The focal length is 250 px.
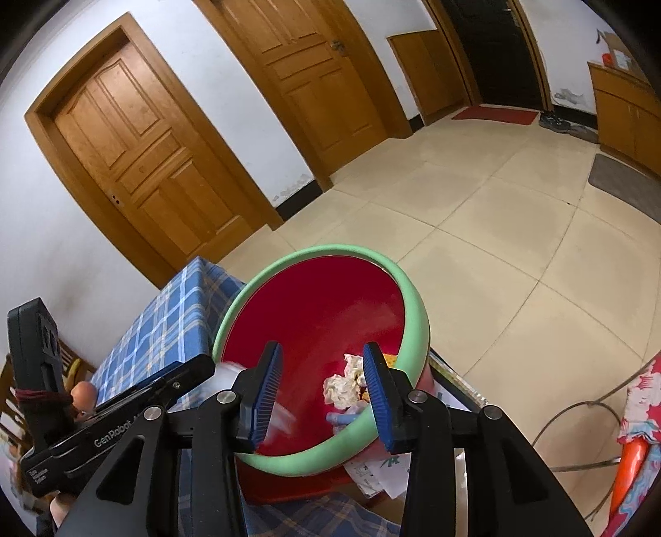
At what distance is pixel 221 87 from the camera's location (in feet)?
3.61

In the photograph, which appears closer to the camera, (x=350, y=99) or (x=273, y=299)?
(x=273, y=299)

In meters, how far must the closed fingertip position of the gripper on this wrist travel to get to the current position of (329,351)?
0.30

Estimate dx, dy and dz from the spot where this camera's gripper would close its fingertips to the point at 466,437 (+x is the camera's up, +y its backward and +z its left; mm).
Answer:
(-14, 66, -45)

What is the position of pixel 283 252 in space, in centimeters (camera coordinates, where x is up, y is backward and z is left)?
(17.9, -147.8, 24.6)

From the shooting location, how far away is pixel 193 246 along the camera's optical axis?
1721 mm

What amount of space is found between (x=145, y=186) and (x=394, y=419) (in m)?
1.93

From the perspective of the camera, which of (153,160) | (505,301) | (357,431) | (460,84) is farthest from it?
(460,84)

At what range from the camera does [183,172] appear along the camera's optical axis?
4.703ft

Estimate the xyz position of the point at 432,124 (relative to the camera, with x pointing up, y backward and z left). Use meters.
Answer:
(1.392, -1.795, -0.950)

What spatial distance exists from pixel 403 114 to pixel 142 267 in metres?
2.27

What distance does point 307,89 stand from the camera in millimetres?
1491

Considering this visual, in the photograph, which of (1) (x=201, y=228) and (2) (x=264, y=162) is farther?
(1) (x=201, y=228)

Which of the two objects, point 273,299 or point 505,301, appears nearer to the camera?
point 273,299

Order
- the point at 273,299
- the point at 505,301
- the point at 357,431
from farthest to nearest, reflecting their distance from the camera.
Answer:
the point at 505,301 > the point at 273,299 > the point at 357,431

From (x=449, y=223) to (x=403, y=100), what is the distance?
4.634 feet

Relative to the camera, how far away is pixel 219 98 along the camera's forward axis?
1129 millimetres

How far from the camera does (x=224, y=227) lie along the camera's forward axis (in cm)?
175.0

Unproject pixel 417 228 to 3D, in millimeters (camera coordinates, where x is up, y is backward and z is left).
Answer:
(238, -1057, -404)

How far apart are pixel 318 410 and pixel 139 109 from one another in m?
1.94

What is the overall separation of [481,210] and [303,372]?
1.00 meters

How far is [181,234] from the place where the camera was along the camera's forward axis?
1.63m

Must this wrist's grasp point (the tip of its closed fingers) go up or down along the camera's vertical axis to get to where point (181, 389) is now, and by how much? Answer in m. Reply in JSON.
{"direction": "down", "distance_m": 0.036}

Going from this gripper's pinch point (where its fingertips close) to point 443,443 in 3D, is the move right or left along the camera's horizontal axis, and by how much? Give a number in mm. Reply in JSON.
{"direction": "right", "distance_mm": 32}

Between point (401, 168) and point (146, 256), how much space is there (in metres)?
1.84

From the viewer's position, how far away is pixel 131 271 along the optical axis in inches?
53.29

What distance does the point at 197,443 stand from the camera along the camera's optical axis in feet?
0.18
